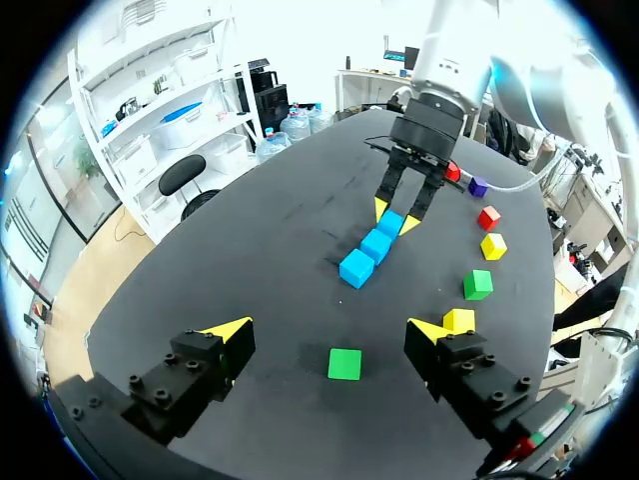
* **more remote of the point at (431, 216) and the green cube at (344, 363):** the point at (431, 216)
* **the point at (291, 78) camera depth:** 69.8 inches
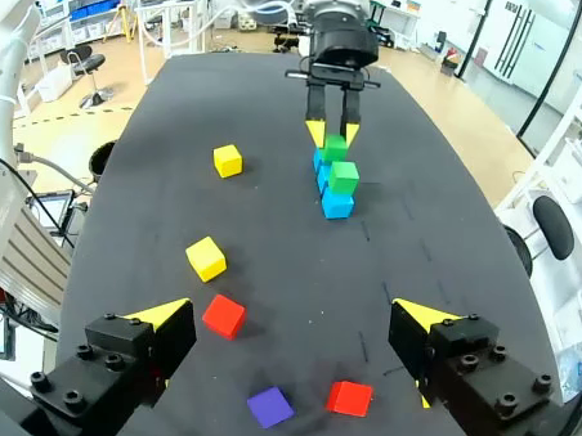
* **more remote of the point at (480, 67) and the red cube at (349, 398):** the point at (480, 67)
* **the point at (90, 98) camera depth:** 72.0 inches
